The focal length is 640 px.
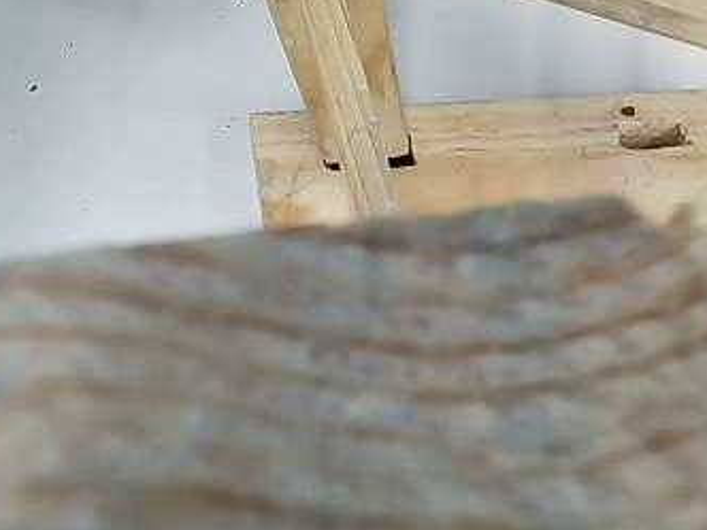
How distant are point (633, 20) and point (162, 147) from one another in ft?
0.849

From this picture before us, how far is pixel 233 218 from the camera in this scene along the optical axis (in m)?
0.292

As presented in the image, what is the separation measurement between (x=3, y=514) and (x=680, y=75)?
1.252 feet

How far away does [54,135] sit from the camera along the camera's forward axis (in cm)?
30.1

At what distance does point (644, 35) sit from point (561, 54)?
54mm

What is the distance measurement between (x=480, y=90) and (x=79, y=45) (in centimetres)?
19.3

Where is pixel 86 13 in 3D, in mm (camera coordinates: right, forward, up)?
(-127, 330, 119)

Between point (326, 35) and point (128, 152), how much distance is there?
0.144 m

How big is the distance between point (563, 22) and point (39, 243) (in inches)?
11.23

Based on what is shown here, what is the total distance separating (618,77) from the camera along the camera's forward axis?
0.347 meters

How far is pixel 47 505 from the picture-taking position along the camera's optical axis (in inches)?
2.49

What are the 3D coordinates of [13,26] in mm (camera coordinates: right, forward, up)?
(-157, 322, 110)

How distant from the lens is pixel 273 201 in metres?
0.248

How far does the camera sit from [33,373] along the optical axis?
71 mm

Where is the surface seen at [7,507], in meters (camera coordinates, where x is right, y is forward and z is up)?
(-0.032, 0.061, -0.023)

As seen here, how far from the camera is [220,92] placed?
319 mm

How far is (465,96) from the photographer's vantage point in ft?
1.089

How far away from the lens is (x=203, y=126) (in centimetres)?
31.0
